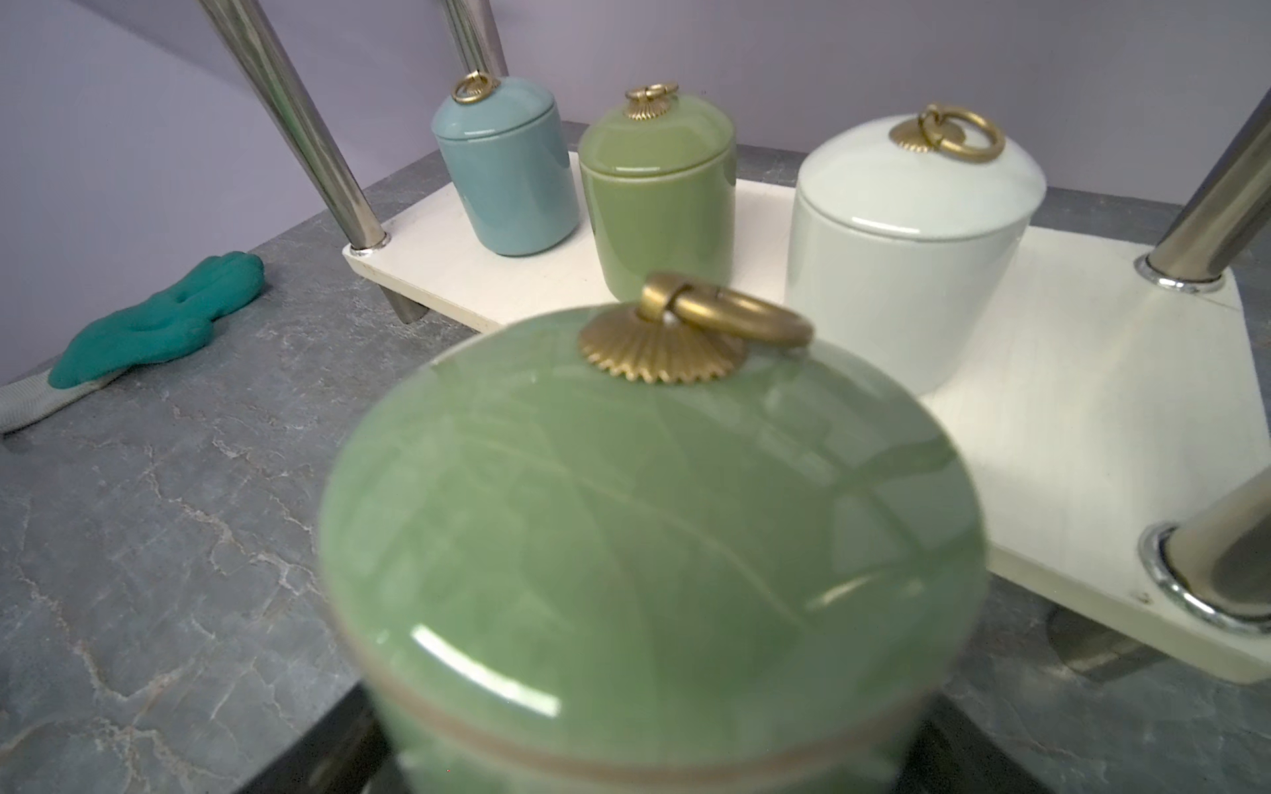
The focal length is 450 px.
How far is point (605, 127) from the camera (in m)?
0.207
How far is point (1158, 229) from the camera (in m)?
0.339
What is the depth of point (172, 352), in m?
0.388
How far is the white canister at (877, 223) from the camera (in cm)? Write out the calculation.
Real size ≈ 7.4 cm
Endpoints: (797, 182), (997, 285)
Size in the image = √((997 − 797)² + (285 − 182)²) = 225 px
Distance = focal length × real size / size in the image = 450 × 7.4 / 225 = 14.8 cm
